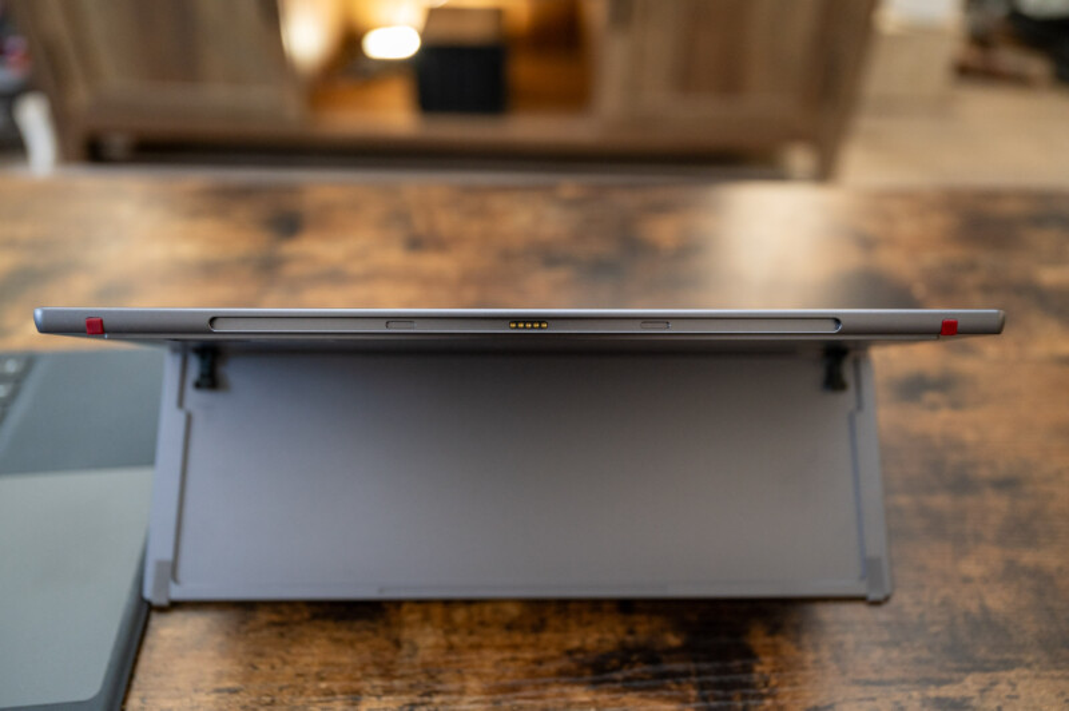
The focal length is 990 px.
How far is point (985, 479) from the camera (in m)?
0.37
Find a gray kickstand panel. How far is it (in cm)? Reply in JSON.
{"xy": [519, 479], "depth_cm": 32.7}
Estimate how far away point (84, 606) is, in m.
0.31
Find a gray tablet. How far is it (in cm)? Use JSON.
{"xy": [501, 322], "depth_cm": 27.8}
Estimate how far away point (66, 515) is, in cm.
33.9
